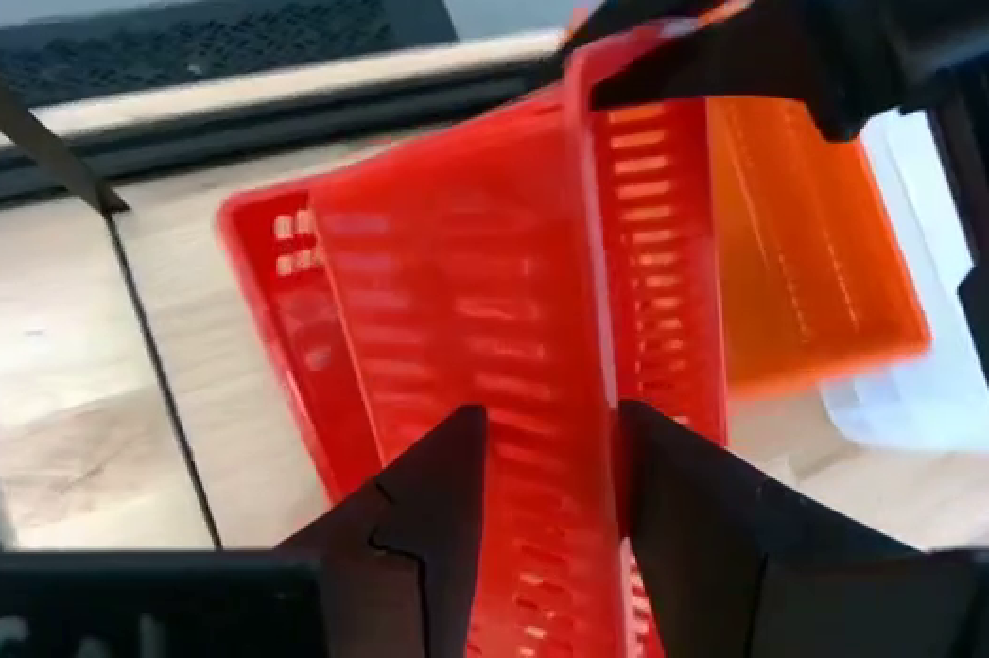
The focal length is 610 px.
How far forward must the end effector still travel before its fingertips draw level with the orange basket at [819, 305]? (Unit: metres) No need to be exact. 0.15m.
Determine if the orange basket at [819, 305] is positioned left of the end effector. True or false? False.
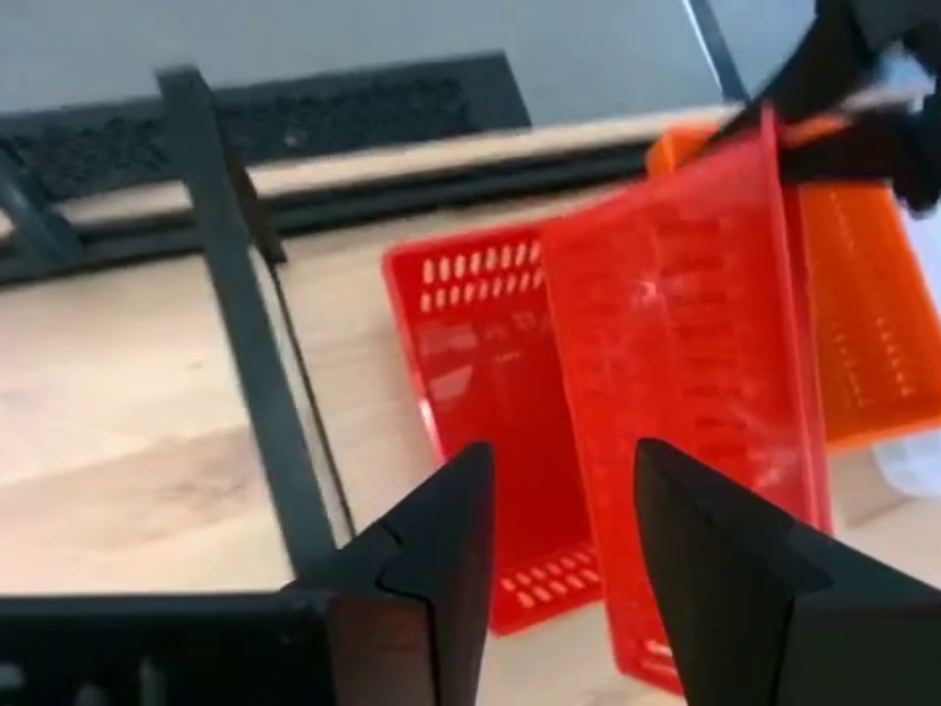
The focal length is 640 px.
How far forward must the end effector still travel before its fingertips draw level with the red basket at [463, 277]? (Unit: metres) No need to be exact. 0.19m.
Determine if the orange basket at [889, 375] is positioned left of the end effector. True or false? False.
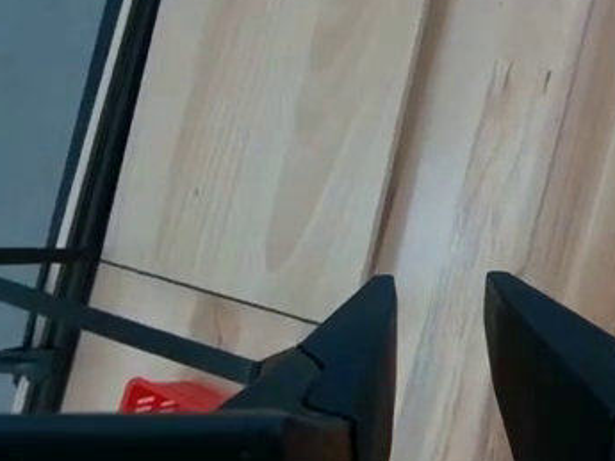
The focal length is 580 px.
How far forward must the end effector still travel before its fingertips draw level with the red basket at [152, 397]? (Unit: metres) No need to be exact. 0.23m.
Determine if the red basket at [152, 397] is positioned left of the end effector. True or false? True.
